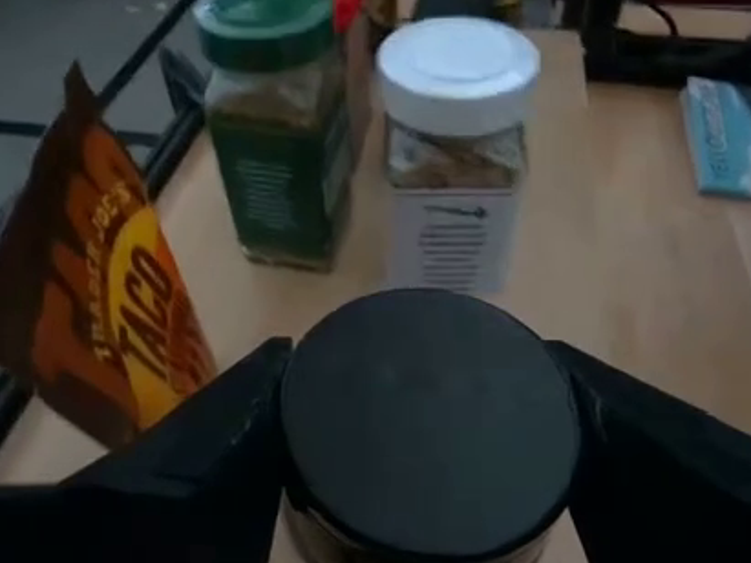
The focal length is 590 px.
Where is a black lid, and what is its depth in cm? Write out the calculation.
Position in the image: (428, 408)
Opposite edges: (284, 425), (578, 425)
Size in the image = 578 - 284 = 294 px
Actual size ~ 4.1 cm
Depth = focal length * actual size / size in the image = 590 * 4.1 / 294 = 8.2 cm
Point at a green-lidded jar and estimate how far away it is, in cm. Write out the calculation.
Position in the image: (278, 116)
Opposite edges: (212, 133), (346, 117)
Size in the image = sqrt((346 - 212)**2 + (133 - 117)**2) = 135 px
Actual size ~ 4.9 cm
Depth = focal length * actual size / size in the image = 590 * 4.9 / 135 = 21.4 cm
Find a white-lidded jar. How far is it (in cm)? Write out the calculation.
Position in the image: (457, 61)
Opposite edges: (386, 154), (525, 154)
Size in the image = 525 - 386 = 139 px
Actual size ~ 4.1 cm
Depth = focal length * actual size / size in the image = 590 * 4.1 / 139 = 17.4 cm
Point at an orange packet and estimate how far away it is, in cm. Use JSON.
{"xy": [83, 324], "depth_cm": 12.0}
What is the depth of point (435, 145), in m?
0.165
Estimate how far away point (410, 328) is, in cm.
9.5
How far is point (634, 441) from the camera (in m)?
0.074
